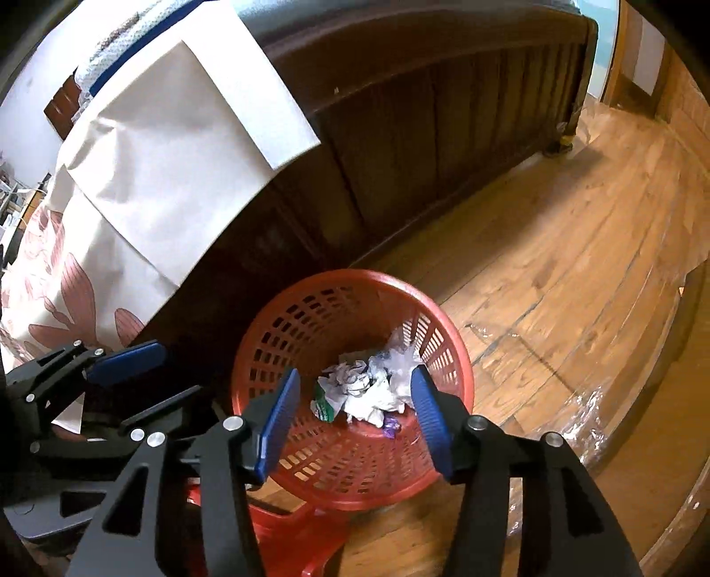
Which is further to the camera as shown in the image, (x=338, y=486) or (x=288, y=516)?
(x=288, y=516)

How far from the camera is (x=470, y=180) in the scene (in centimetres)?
50.2

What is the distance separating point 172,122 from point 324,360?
1.321 ft

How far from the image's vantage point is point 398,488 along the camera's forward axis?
24.9cm

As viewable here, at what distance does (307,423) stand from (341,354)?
13.1cm

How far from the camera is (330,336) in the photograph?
0.440 metres

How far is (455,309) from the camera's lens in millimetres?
489

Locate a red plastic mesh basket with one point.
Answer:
[275, 337]

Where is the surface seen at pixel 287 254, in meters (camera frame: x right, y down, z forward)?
(-0.095, -0.071, 0.371)

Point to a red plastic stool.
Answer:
(275, 533)

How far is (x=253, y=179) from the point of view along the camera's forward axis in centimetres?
19.1

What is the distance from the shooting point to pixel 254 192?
197mm

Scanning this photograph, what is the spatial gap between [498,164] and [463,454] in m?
0.629

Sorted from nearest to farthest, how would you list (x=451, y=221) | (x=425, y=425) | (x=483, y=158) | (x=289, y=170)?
(x=425, y=425) < (x=289, y=170) < (x=483, y=158) < (x=451, y=221)

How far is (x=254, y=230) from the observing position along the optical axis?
29.9cm

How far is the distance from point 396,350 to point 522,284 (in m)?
0.285

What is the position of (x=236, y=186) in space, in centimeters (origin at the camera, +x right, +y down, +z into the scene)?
(-9.2, -9.2, 18.4)

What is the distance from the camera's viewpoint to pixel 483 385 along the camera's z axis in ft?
1.429

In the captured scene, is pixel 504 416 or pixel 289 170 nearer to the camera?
pixel 289 170
